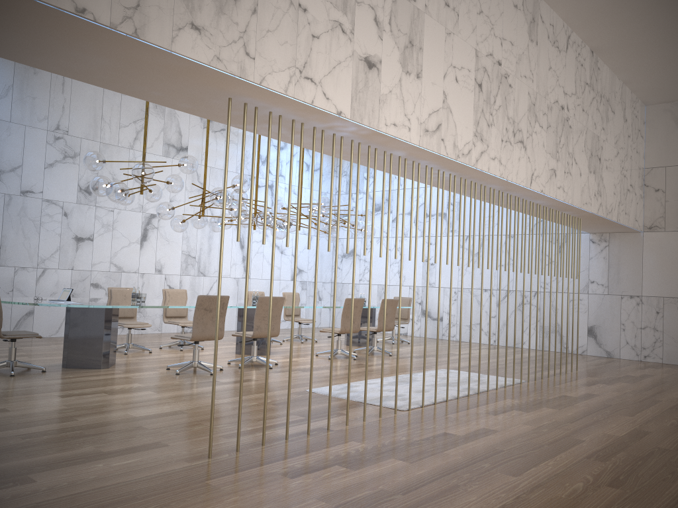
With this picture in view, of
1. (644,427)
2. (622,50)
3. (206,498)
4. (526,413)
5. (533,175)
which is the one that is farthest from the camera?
(622,50)

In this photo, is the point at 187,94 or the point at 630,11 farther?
the point at 630,11

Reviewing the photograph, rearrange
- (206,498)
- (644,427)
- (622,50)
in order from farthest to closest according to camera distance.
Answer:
(622,50) > (644,427) > (206,498)

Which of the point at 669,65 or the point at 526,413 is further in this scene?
the point at 669,65

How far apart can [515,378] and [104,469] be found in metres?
6.13

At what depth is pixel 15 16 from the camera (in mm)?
3019

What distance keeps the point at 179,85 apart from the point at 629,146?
30.6 feet

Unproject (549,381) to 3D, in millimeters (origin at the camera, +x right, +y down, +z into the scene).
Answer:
(2895, 1759, 8059)

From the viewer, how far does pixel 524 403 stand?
642 cm

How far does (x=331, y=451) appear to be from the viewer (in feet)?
13.8

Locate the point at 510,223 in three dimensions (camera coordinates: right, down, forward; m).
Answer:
(2.18, -0.39, 7.49)

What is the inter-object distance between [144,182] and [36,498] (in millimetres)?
5086

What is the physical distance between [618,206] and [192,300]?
7.39m

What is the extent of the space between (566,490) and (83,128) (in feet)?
34.5

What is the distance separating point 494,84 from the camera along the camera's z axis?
6.52m

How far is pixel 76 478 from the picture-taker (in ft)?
11.2

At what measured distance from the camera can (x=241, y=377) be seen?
13.5 feet

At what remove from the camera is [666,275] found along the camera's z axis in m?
11.1

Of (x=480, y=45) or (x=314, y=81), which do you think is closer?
(x=314, y=81)

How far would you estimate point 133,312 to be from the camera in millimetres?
9522

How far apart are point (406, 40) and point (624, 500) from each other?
3933mm

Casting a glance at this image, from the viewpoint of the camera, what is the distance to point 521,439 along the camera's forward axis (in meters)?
4.81

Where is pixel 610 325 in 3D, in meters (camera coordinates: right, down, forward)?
(5.41, 1.42, 11.71)
